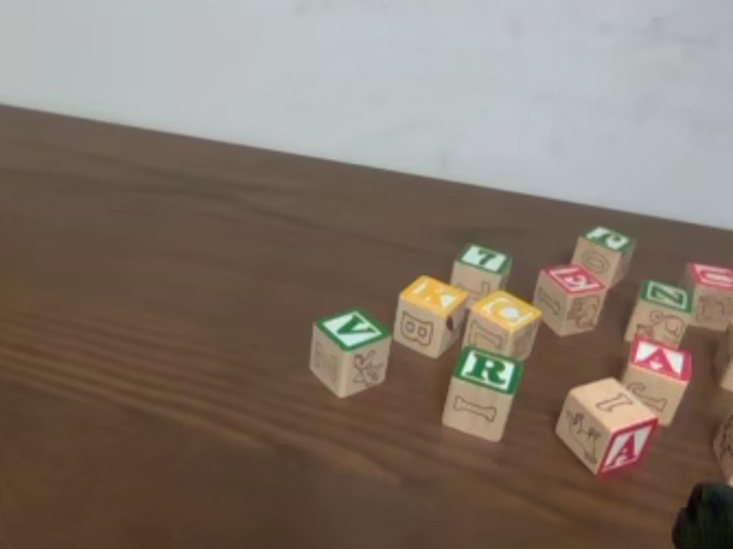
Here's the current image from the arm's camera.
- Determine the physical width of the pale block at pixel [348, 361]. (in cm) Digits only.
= 4.2
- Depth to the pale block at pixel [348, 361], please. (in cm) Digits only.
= 35.5
